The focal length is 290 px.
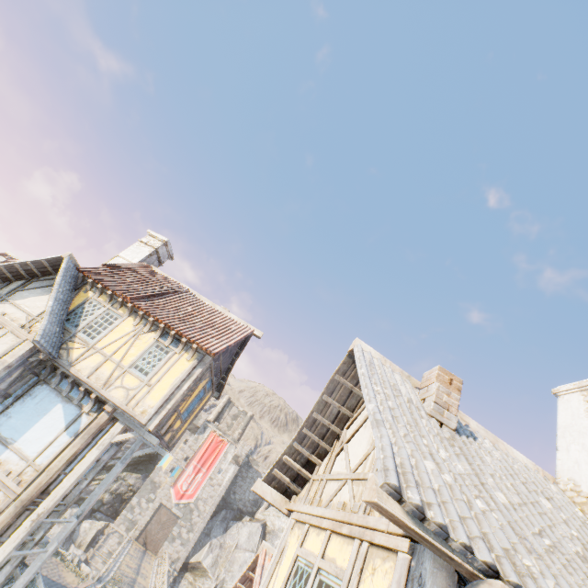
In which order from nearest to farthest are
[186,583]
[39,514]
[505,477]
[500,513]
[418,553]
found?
[418,553]
[500,513]
[505,477]
[39,514]
[186,583]

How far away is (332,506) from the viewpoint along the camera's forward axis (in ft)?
15.7

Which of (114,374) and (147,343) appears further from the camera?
(147,343)

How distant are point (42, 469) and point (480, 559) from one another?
11.3m

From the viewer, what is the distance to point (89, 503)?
1031cm

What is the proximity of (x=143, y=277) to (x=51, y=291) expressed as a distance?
352 cm

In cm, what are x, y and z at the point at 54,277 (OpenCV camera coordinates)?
(-952, -68, 1170)

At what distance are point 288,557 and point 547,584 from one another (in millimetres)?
3932

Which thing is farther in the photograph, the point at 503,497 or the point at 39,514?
the point at 39,514

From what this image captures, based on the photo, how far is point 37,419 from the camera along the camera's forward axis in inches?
369

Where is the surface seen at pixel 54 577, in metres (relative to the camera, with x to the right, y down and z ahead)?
(-12.82, 15.18, 15.74)

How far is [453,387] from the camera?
5508 millimetres

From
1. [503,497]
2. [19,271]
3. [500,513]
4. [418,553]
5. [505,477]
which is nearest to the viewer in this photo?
[418,553]

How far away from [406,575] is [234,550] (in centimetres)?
4396

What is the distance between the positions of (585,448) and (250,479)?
148ft

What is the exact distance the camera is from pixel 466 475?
12.3ft

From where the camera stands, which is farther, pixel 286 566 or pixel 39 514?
pixel 39 514

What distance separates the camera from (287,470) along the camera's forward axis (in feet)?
20.6

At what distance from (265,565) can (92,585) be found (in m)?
17.8

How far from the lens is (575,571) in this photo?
3404 mm

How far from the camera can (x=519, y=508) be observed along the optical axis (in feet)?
12.8

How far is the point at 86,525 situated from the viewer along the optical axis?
1299 inches

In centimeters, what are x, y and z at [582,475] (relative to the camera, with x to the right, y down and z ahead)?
(567, 356, 577)
